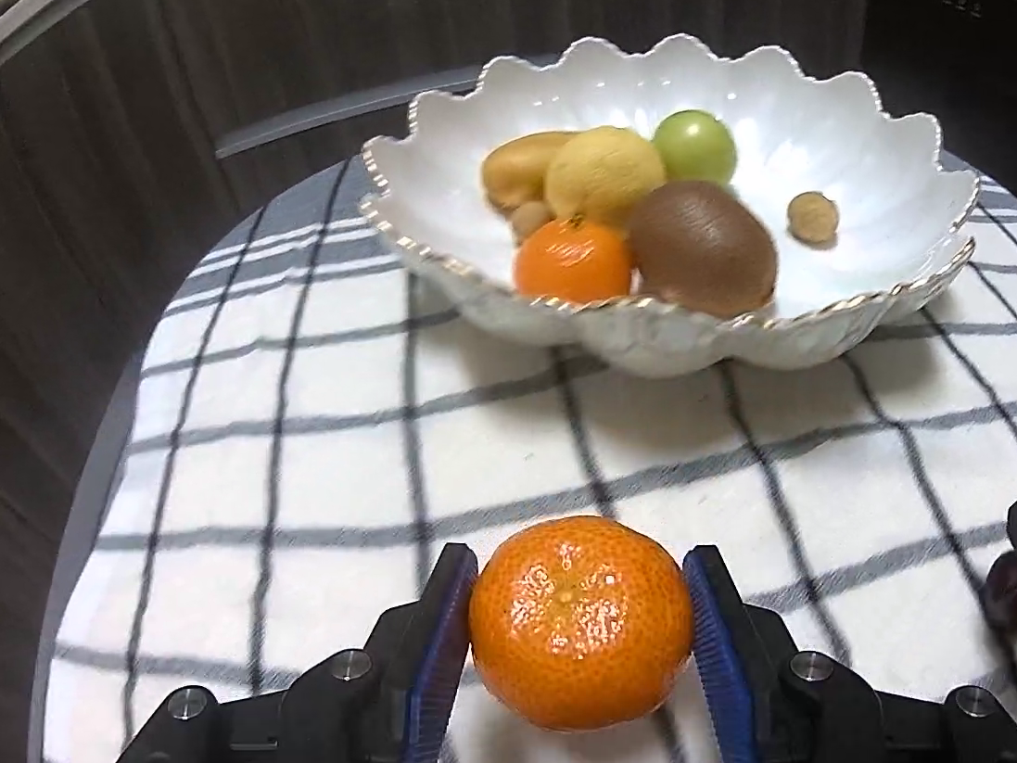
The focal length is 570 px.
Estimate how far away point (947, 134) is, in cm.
55.7
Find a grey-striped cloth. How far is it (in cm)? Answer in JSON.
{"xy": [325, 426], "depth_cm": 21.7}
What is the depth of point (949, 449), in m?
0.190
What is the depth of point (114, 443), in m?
0.816
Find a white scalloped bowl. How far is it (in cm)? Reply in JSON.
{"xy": [805, 133], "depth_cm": 29.5}
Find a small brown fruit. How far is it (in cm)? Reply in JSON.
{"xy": [809, 212], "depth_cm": 24.9}
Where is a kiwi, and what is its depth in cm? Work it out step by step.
Pixel: (702, 250)
Edges: (629, 225), (777, 268)
Size in pixels = sqrt((777 - 629)^2 + (268 - 225)^2) = 154 px
Real size: about 5.8 cm
Distance = focal length * real size / size in pixels = 570 * 5.8 / 154 = 21.5 cm
